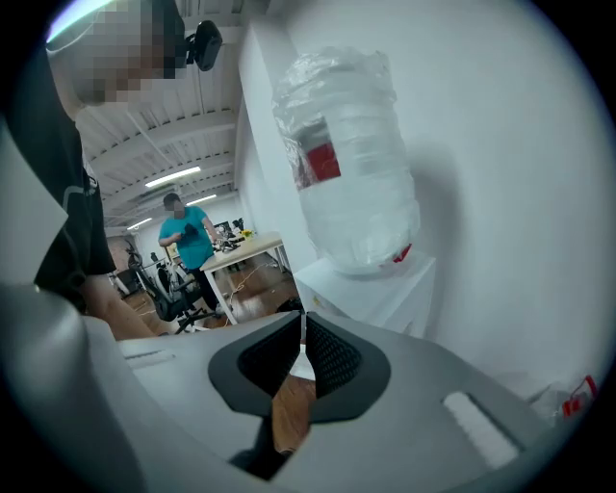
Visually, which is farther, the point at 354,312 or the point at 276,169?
the point at 276,169

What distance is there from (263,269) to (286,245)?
1.781 meters

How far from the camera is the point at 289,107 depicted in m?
0.209

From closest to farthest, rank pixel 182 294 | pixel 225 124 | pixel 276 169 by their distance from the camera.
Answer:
1. pixel 276 169
2. pixel 182 294
3. pixel 225 124

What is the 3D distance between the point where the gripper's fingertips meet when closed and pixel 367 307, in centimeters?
17.3

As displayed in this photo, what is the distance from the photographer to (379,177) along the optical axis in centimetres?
19.5

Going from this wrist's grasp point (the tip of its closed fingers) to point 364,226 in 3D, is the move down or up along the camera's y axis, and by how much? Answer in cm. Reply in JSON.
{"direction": "up", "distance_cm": 7.7}

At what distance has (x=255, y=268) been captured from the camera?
273.9cm

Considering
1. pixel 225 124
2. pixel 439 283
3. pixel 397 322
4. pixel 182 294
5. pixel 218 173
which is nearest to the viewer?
pixel 397 322

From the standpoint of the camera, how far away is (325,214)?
259 millimetres

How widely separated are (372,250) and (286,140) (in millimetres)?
267

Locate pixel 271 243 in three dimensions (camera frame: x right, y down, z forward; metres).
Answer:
(-0.364, 0.018, 1.426)

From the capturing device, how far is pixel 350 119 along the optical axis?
6.81 inches

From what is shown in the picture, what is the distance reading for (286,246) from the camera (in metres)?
1.042

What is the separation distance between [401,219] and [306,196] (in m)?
0.177

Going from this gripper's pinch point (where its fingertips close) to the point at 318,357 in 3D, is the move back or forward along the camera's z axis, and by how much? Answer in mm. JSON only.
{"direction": "back", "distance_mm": 23}

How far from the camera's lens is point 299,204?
64.9cm

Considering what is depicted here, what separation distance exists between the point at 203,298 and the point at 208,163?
10.606 ft

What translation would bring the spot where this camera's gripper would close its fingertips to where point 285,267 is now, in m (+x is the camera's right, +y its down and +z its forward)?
(-0.336, 0.333, 2.026)

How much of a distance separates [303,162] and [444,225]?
1.521 feet

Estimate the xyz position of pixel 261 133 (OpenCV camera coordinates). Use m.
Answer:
(-0.299, -0.686, 0.778)

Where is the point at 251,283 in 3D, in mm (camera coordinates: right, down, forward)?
(-915, 683, 2214)

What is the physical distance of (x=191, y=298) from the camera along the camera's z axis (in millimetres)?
1263

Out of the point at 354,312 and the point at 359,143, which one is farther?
the point at 354,312

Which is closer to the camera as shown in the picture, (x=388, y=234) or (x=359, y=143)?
(x=359, y=143)

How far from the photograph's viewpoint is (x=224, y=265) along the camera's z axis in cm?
123.8

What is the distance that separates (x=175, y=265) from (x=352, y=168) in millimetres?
1860
